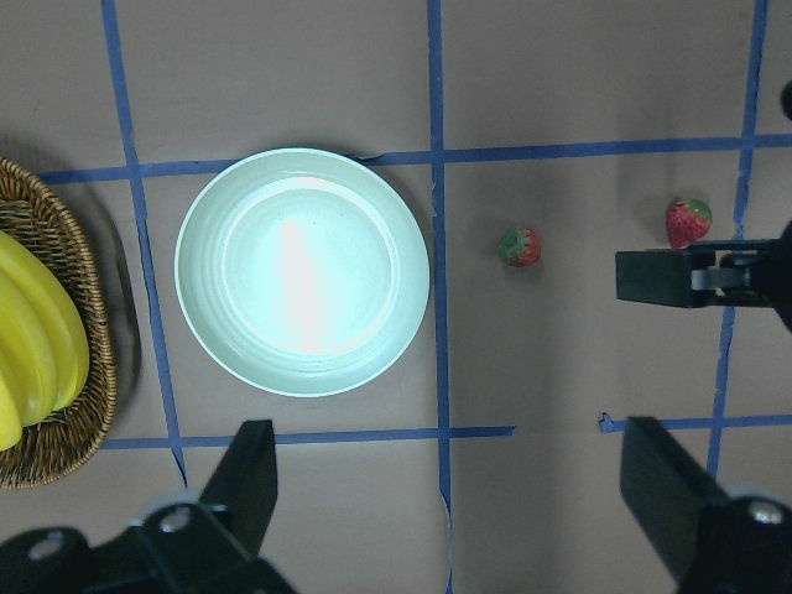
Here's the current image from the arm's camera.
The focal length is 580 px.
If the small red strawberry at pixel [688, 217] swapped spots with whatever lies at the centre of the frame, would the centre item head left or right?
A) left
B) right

B

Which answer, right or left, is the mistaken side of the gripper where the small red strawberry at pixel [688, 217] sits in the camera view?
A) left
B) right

A

